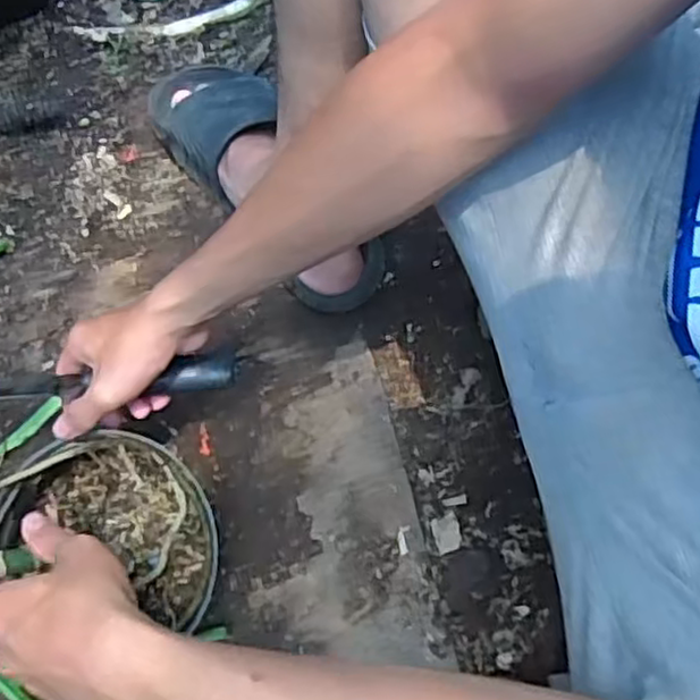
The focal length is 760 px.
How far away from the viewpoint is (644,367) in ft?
1.267

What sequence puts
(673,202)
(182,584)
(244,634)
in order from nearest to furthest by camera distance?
(673,202) → (182,584) → (244,634)

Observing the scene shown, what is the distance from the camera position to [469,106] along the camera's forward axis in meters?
0.348

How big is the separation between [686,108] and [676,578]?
0.732 feet

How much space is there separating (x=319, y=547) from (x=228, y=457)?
4.09 inches

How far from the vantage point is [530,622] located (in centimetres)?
64.7

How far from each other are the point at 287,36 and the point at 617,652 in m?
0.386

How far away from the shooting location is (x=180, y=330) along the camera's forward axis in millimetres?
500

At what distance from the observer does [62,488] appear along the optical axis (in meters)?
0.592

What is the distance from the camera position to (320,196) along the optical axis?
0.400 meters

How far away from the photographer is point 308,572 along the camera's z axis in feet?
2.161

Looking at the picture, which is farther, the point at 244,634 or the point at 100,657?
the point at 244,634

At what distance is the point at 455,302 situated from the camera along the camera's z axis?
69.9 cm

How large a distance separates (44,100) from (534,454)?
1.872ft

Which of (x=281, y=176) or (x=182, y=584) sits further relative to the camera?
(x=182, y=584)

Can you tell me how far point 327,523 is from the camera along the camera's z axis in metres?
0.666

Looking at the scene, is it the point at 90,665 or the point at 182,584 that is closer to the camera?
the point at 90,665

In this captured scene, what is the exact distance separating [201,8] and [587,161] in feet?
1.696

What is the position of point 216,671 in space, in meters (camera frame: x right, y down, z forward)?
(-0.061, 0.137, 0.364)

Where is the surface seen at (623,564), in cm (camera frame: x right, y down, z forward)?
(12.7, 9.6, 39.5)

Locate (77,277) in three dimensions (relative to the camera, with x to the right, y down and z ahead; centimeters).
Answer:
(-25.1, -6.9, 68.3)

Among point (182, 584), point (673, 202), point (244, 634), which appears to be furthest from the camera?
point (244, 634)

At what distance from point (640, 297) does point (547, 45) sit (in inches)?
5.50
